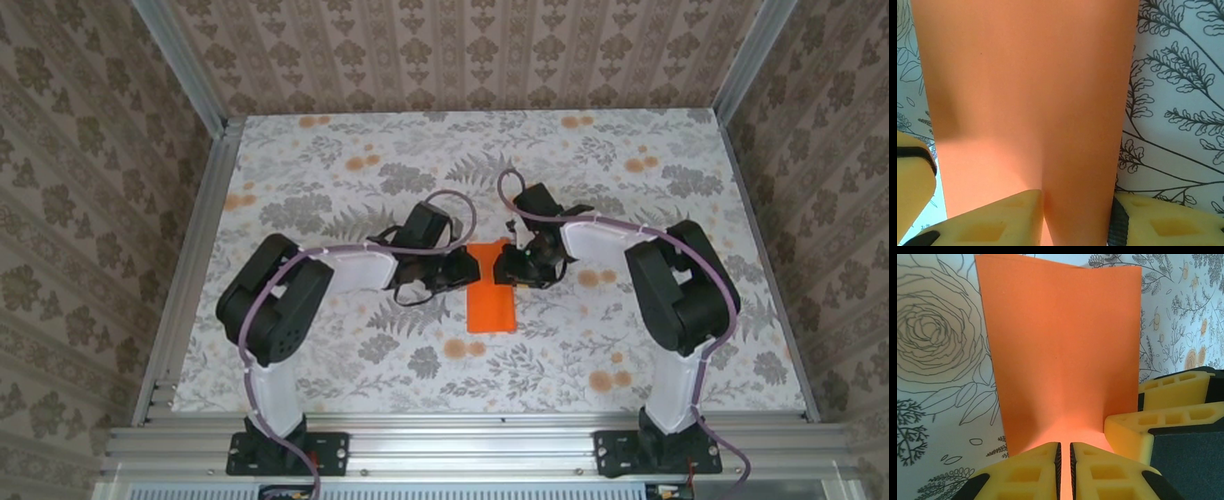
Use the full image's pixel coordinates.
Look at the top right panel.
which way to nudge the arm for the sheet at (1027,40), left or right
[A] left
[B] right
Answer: [A]
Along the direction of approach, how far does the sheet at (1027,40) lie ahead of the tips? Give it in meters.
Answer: 0.009 m
